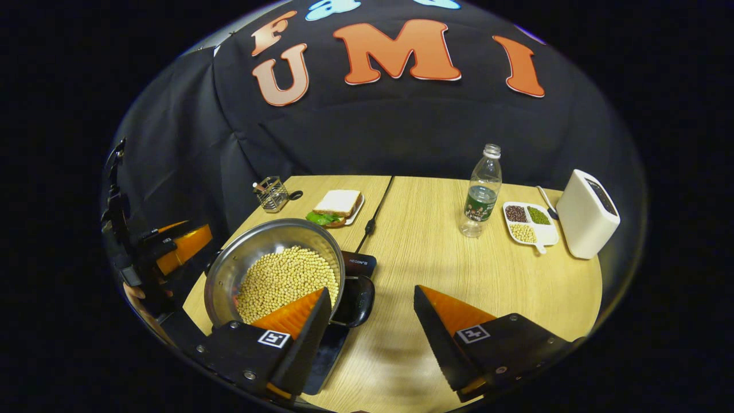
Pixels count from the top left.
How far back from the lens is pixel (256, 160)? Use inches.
The camera is 27.4 inches from pixel (256, 160).
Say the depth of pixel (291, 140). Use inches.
The camera is 23.6 inches from pixel (291, 140).
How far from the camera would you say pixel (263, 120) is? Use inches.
Maybe 21.5 inches.
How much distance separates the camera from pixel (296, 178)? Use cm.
Roughly 67.0 centimeters from the viewpoint.
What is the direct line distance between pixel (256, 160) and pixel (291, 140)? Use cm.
They're about 24.3 centimeters apart.
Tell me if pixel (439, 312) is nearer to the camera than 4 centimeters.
no
